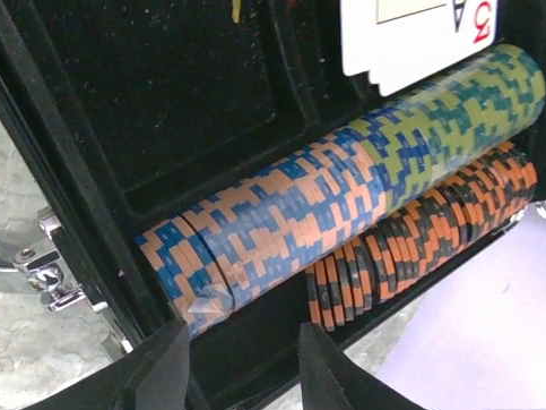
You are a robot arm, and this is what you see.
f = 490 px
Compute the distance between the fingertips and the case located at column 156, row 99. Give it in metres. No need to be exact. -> 0.08 meters
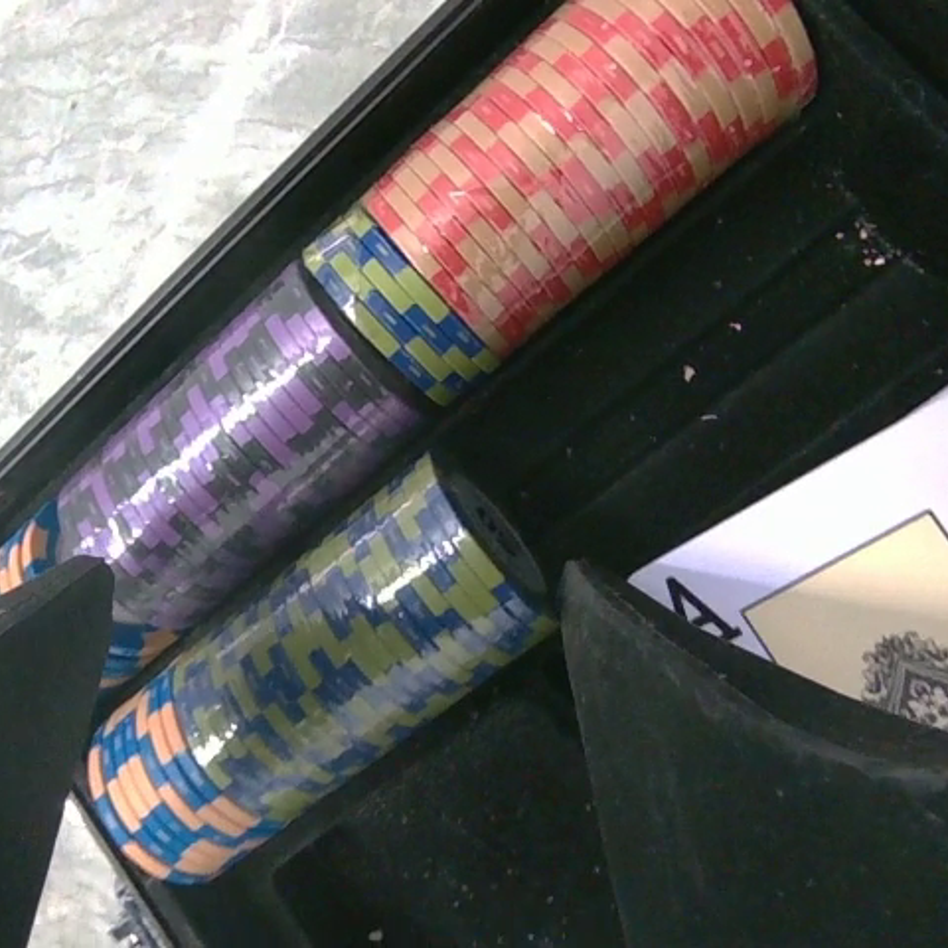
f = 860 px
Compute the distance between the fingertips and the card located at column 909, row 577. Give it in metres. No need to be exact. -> 0.10 meters
